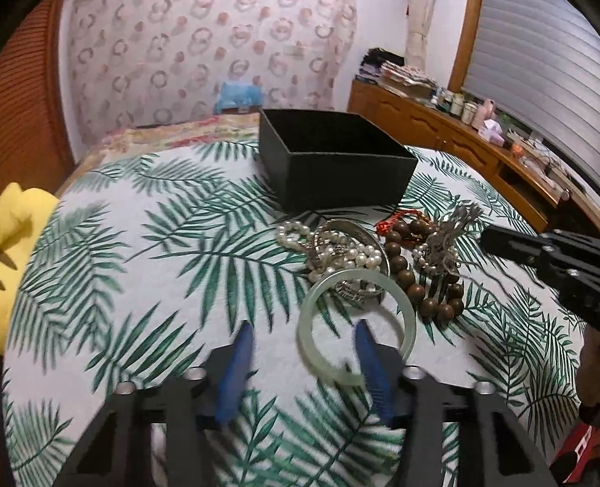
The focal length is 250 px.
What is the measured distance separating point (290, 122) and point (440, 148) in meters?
1.359

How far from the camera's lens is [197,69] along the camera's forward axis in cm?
143.3

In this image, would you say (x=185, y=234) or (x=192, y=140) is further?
(x=192, y=140)

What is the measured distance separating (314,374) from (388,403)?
0.067m

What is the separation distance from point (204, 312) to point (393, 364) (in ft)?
0.362

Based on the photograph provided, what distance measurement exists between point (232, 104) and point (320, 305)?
193.8 cm

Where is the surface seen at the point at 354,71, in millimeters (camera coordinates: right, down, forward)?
(473, -1569, 1818)

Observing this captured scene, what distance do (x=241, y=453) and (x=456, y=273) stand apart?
0.188 m

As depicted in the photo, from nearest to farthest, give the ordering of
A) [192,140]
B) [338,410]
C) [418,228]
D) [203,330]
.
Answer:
[338,410] → [203,330] → [418,228] → [192,140]

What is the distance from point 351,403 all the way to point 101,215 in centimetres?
26.4

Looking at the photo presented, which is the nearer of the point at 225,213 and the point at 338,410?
the point at 338,410

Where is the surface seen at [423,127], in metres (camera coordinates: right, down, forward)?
(0.772, -0.757, 1.324)

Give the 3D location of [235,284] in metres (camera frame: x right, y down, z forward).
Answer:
(-0.041, 0.026, 0.156)

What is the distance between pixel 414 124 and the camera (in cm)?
138.4

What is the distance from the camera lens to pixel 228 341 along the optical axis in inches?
5.06

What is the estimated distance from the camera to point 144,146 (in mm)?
941

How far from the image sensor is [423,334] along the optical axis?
14.4 cm

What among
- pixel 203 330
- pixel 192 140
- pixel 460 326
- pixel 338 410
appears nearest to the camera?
pixel 338 410

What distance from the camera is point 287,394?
0.112 m

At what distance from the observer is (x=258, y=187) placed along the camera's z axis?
0.236 m

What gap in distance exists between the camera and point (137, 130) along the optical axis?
1024 millimetres

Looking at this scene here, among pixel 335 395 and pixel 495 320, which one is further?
pixel 495 320

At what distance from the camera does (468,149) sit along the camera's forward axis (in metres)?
1.055
